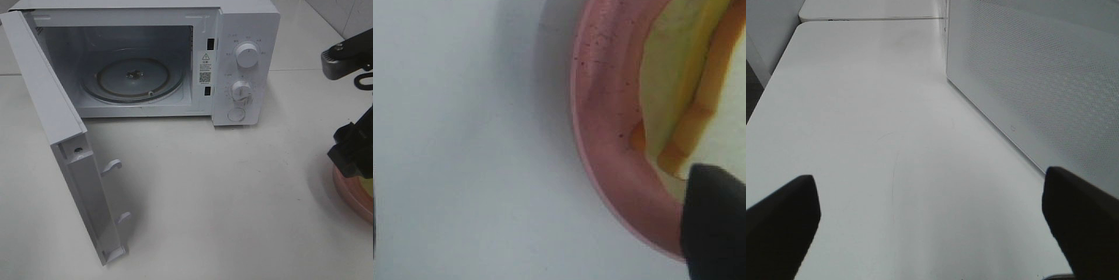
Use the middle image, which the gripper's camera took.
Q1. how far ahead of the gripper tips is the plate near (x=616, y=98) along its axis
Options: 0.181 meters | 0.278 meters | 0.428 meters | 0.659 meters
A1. 0.181 meters

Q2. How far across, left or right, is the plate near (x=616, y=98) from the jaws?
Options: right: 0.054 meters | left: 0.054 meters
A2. right: 0.054 meters

